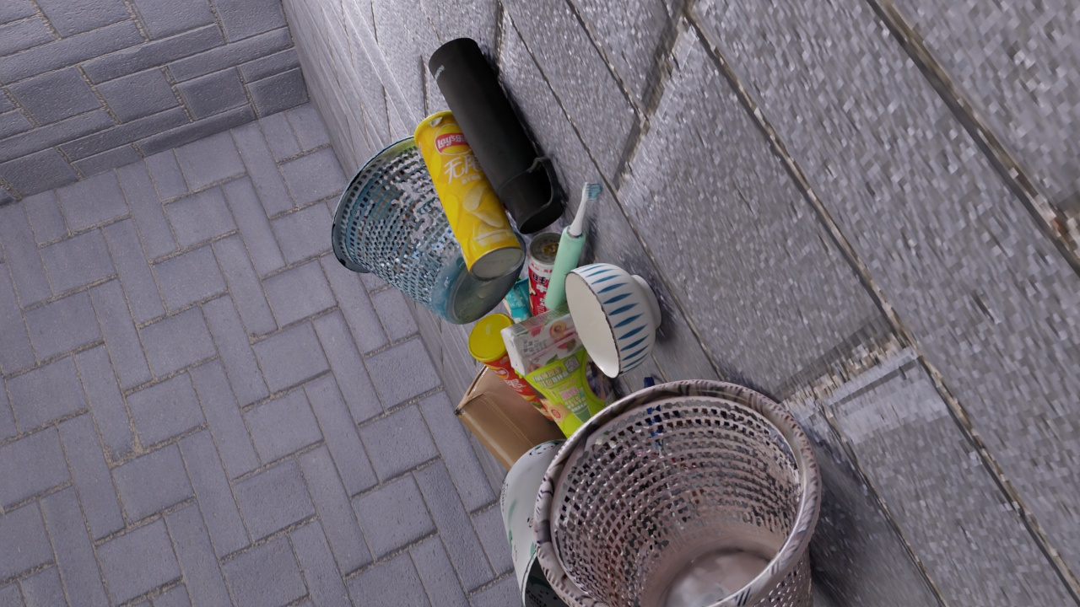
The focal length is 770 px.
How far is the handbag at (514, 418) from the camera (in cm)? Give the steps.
Edges: (483, 366), (561, 437)
Physical size across the view ≈ 16.8 cm
Size in the image = √((561 − 483)² + (437 − 366)²) = 105 px
Depth = focal length × physical size / size in the image = 770 × 16.8 / 105 = 123.2 cm
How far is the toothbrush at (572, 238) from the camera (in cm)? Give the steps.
Edges: (589, 182), (552, 310)
Physical size across the view ≈ 14.7 cm
Size in the image = √((589 − 552)² + (310 − 182)²) = 133 px
Depth = focal length × physical size / size in the image = 770 × 14.7 / 133 = 85.1 cm
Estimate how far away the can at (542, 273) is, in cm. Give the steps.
Edges: (547, 231), (533, 316)
Physical size across the view ≈ 10.9 cm
Size in the image = √((547 − 533)² + (316 − 231)²) = 86 px
Depth = focal length × physical size / size in the image = 770 × 10.9 / 86 = 97.6 cm
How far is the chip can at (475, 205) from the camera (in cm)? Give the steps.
Edges: (429, 115), (504, 275)
Physical size across the view ≈ 21.6 cm
Size in the image = √((504 − 429)² + (275 − 115)²) = 177 px
Depth = focal length × physical size / size in the image = 770 × 21.6 / 177 = 94.0 cm
